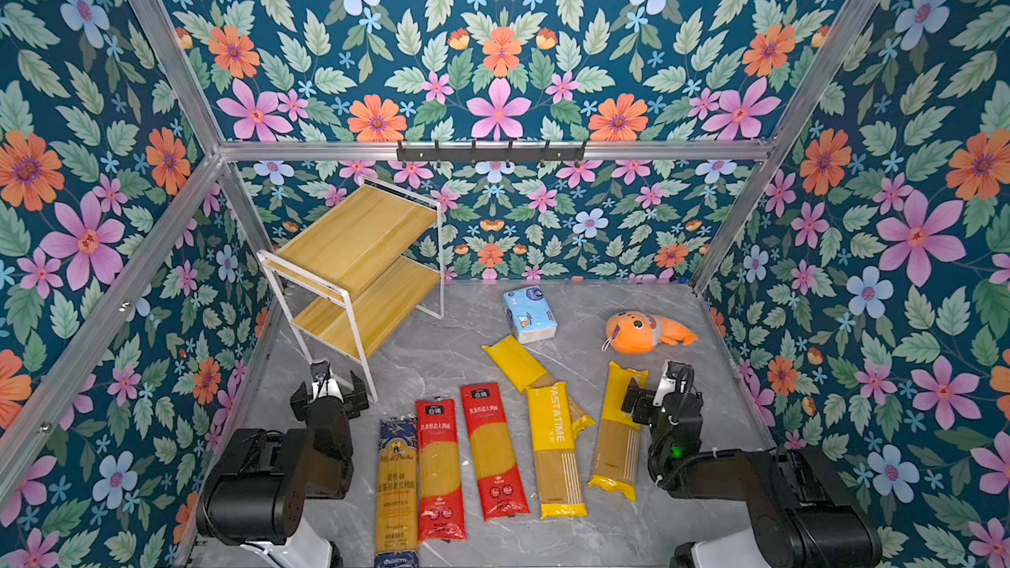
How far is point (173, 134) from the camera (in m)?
0.844
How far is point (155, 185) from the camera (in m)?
0.800
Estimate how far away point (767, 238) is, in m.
0.996
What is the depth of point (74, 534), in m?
0.642
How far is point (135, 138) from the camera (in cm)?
75.1
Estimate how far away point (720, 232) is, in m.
1.128
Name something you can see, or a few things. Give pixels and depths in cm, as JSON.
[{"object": "blue gold spaghetti pack", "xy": [399, 505], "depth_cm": 83.5}, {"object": "yellow Pastatime spaghetti pack", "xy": [550, 406], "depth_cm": 94.6}, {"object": "yellow spaghetti pack", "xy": [526, 371], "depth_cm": 102.7}, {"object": "yellow spaghetti pack", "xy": [616, 459], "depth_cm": 88.9}, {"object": "orange plush fish toy", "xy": [631, 331], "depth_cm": 101.5}, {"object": "white frame wooden shelf rack", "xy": [370, 260], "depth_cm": 81.5}]
